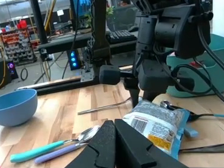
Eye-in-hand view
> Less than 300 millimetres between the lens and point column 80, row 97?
no
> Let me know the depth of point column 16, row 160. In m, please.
0.364 metres
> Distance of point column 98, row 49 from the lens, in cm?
70.0 centimetres
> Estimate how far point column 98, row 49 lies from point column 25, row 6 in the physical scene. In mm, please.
4578 millimetres
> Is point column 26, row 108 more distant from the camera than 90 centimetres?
no
